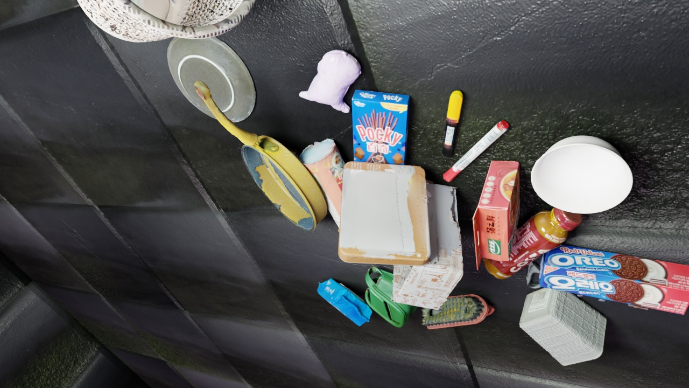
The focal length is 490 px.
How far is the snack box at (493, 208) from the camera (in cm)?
73.5
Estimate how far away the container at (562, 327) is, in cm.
88.0
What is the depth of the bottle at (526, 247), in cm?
78.3
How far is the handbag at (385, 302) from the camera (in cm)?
105.3
